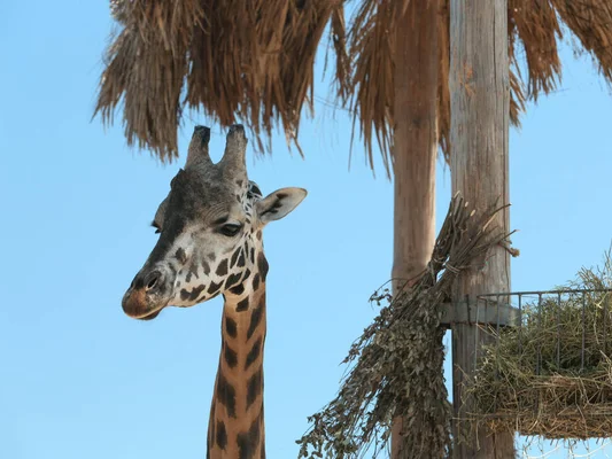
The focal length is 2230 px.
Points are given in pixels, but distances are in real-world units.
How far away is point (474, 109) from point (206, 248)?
2098 mm

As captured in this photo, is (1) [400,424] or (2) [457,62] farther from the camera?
(1) [400,424]

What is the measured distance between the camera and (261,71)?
15.3 metres

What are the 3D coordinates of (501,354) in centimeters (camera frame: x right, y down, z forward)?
(90, 58, 1031)

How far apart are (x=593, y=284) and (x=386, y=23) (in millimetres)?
6102

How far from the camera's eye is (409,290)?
11.3 m

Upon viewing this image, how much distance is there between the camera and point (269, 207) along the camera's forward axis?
10899mm

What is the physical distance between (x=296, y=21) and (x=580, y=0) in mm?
1938

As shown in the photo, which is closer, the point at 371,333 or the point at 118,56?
the point at 371,333

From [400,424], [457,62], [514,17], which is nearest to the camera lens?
[457,62]

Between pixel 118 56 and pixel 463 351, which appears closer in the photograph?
pixel 463 351

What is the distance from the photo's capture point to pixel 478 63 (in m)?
11.5

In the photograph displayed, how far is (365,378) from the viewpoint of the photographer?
10764 mm

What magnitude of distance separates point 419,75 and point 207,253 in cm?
560

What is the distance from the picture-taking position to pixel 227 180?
10502mm

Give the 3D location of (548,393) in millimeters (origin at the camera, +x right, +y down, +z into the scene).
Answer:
(1063, 718, 9777)

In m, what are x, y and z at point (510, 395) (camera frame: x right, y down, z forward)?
(0.91, 0.74, 9.96)

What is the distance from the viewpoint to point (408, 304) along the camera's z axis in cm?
1119

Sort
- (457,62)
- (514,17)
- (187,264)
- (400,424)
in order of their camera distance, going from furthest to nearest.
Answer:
(514,17) → (400,424) → (457,62) → (187,264)

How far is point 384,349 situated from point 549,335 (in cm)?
107

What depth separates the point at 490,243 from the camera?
11.1 m

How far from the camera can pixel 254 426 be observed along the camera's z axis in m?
10.9

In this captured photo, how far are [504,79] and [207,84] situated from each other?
4399 millimetres
